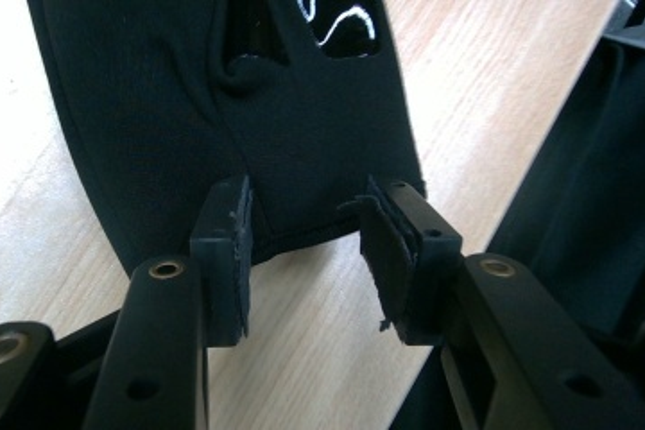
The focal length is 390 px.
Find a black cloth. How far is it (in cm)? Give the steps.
Position in the image: (185, 115)
Opposite edges: (65, 137), (404, 109)
Size in pixels = √((404 − 65)² + (137 − 109)²) = 340 px
Physical size ≈ 9.2 cm
Distance from the camera = focal length × physical size / size in pixels = 390 × 9.2 / 340 = 10.6 cm
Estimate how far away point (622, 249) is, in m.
0.152
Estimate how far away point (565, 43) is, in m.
0.142
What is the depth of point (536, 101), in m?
0.139
